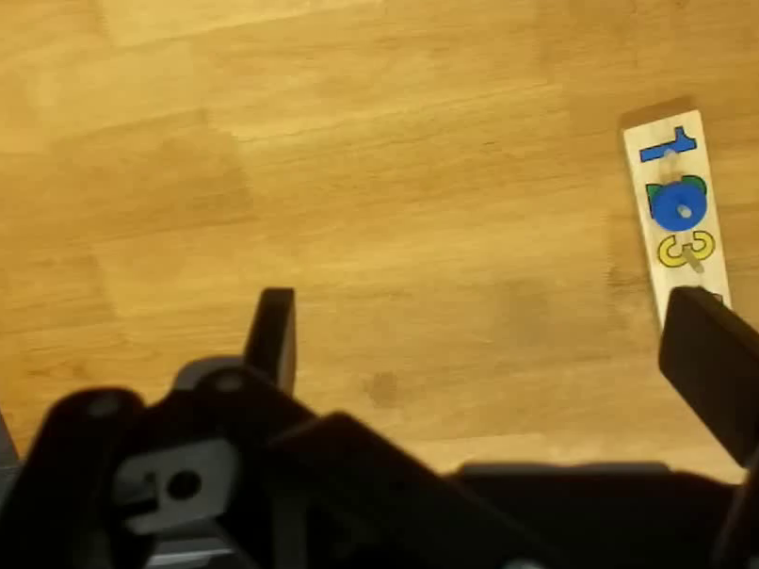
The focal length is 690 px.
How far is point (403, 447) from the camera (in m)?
0.635
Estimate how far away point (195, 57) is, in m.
0.530
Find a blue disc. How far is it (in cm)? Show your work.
Position in the image: (679, 199)
Opposite edges: (675, 182), (683, 230)
Span in the image = √((683 - 675)² + (230 - 182)²) = 49 px
Real span ≈ 3.8 cm
Depth = focal length · real span / span in the image = 690 · 3.8 / 49 = 53.5 cm
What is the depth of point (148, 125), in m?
0.554
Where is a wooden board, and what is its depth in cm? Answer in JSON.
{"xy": [666, 142], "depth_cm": 50.9}
